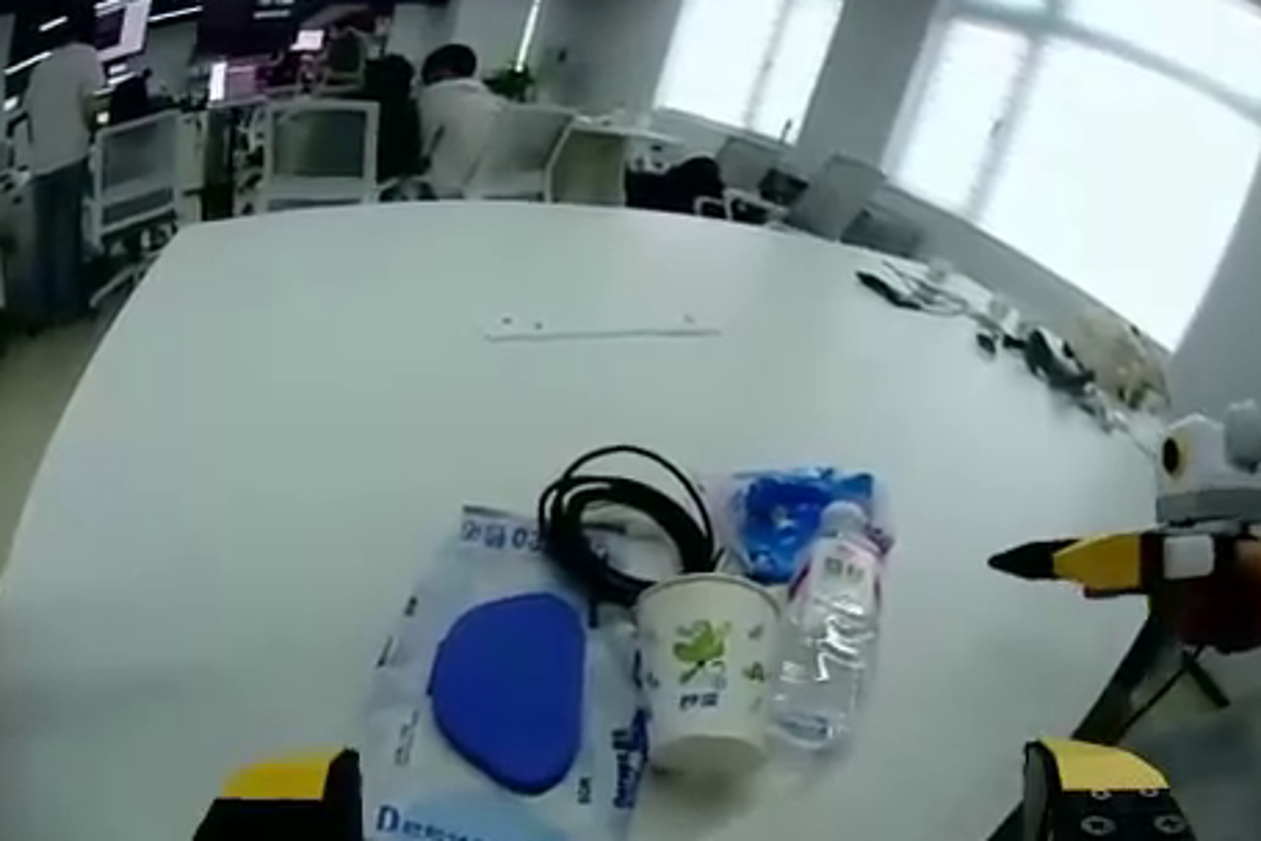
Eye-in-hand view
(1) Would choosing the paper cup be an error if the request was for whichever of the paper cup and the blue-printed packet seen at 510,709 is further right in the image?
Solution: no
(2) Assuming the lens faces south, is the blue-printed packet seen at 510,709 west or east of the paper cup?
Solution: east
